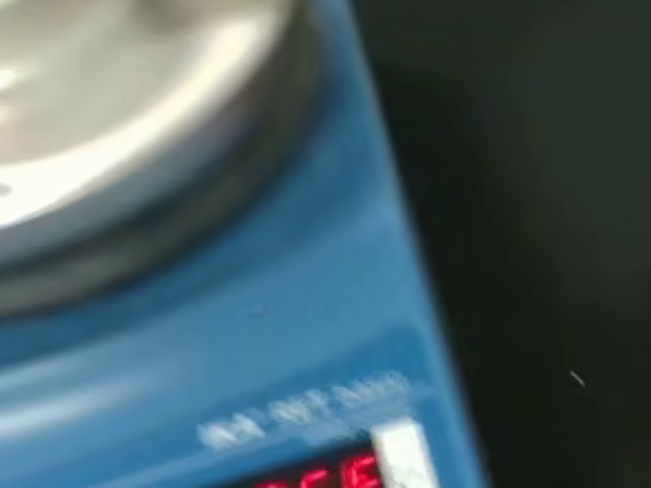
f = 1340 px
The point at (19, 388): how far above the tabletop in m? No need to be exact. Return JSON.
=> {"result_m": 0.05}
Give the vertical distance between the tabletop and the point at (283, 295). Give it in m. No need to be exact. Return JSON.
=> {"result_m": 0.06}
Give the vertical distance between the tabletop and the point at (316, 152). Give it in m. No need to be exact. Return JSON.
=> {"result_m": 0.06}
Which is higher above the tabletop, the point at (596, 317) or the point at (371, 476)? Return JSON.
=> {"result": "point at (371, 476)"}
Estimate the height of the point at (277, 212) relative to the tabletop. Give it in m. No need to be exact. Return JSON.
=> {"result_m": 0.06}
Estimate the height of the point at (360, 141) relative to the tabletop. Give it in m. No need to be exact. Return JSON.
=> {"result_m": 0.06}
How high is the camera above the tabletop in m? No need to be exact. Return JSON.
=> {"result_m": 0.27}
